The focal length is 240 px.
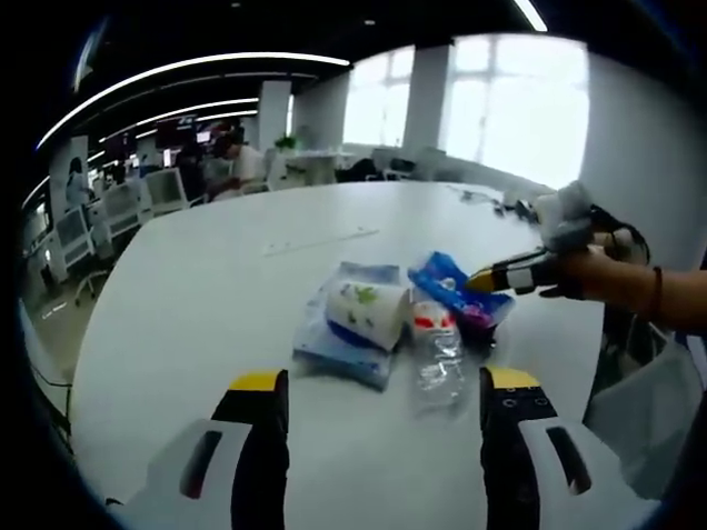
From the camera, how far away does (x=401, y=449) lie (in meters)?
0.162

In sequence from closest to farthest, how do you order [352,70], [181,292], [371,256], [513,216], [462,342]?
[462,342]
[181,292]
[371,256]
[513,216]
[352,70]

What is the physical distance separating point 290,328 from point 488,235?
0.638 m

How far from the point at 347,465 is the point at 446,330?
0.167m

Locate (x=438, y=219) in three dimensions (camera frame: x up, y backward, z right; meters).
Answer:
(0.150, -0.724, 0.274)

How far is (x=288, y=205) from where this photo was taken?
0.777m

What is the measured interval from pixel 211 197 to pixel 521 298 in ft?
7.861

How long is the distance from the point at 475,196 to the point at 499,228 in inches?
21.62

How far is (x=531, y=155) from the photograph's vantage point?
1643 mm

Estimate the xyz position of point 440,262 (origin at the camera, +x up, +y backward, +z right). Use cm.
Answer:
(0.3, -30.9, 12.0)

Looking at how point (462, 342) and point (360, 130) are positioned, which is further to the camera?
point (360, 130)

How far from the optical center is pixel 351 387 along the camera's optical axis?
0.737 feet

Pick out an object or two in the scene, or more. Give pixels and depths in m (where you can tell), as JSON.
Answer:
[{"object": "clear plastic bottle", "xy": [439, 359]}, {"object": "paper cup", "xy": [362, 312], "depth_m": 0.246}, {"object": "flat wrapped pack", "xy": [337, 353], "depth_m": 0.245}]

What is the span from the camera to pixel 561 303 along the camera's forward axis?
0.346m

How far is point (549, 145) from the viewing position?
1437mm

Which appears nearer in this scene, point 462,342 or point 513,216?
point 462,342

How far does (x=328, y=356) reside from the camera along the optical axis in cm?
23.1

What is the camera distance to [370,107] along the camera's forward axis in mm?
3417
